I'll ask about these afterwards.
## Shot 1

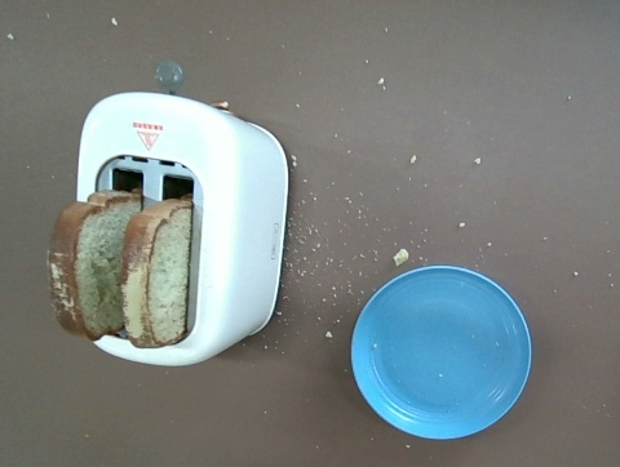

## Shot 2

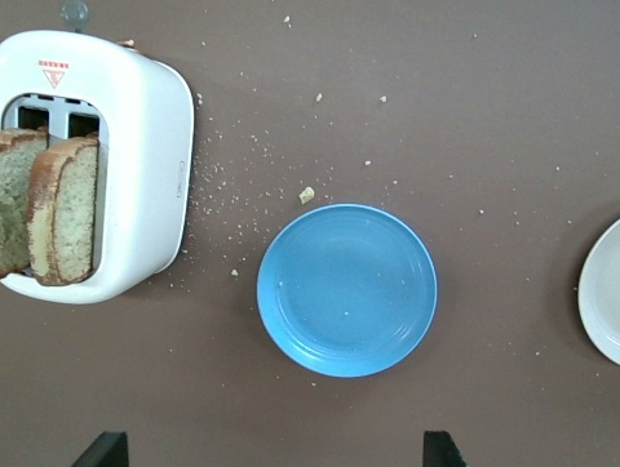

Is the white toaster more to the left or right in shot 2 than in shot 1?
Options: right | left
left

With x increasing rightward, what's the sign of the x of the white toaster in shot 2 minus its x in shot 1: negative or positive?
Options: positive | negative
negative

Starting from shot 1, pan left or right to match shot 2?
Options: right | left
right

